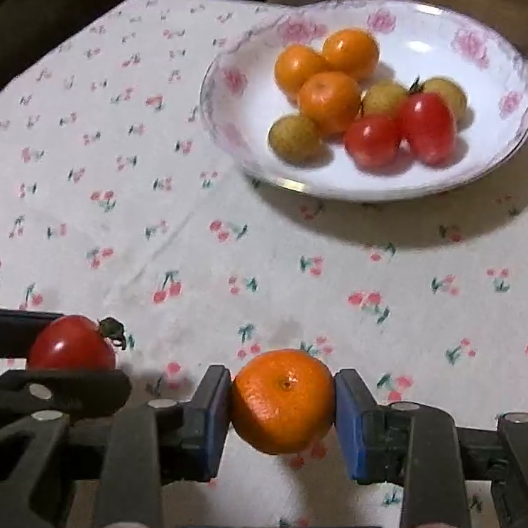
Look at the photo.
object width the red cherry tomato @ x=371, y=140:
2.8 cm
